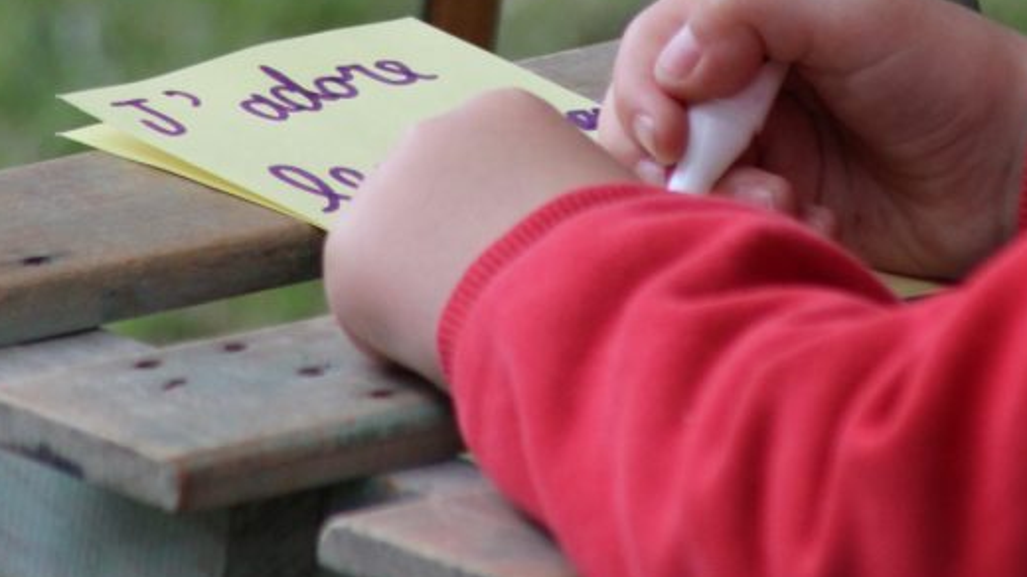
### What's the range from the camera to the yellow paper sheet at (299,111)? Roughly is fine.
104 centimetres

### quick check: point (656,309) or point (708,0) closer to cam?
point (656,309)

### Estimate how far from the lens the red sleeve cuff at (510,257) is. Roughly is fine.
85 centimetres

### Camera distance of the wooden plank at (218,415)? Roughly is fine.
85 centimetres

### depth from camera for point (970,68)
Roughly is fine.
97 centimetres

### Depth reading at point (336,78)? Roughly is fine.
106 centimetres

